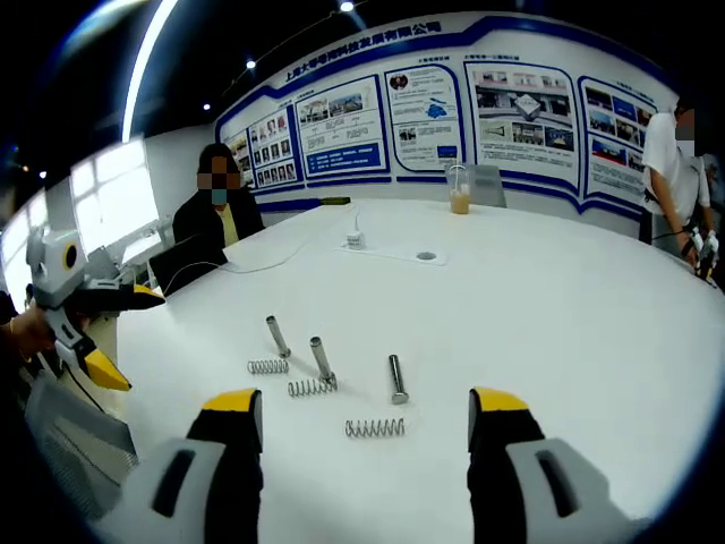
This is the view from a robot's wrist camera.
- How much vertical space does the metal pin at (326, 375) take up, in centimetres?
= 5.6
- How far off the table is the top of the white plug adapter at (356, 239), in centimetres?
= 3.7
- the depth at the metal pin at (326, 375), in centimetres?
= 23.8
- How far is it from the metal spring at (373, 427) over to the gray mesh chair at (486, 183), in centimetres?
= 175.1
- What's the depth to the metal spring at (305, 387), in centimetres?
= 23.6
